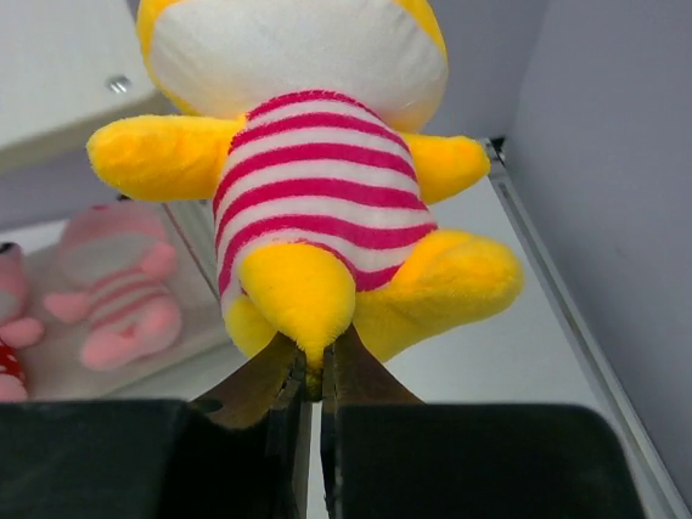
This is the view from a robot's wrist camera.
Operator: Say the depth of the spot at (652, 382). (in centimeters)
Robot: Around 47.5 centimetres
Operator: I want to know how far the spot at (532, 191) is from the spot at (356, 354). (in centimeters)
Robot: Around 59.8 centimetres
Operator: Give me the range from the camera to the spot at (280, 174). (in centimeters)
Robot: Around 13.5 centimetres
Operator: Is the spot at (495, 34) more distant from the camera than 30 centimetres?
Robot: Yes
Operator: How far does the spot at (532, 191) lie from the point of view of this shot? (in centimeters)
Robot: Around 63.5 centimetres
